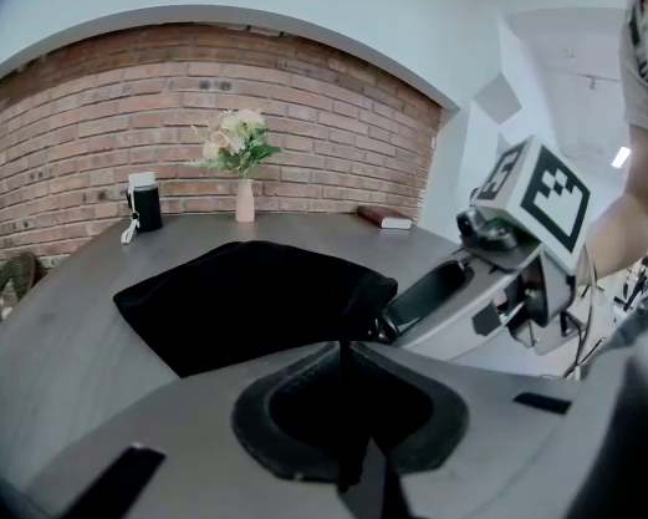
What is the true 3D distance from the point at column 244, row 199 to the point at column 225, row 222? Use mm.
approximately 91 mm

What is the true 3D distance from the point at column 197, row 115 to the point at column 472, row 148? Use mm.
approximately 1292 mm

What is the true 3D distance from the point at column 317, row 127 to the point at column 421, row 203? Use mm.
approximately 756 mm

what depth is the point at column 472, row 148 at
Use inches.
approximately 29.7 in

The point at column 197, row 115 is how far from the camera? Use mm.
approximately 464 mm

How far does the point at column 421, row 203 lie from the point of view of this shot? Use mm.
approximately 1024 mm

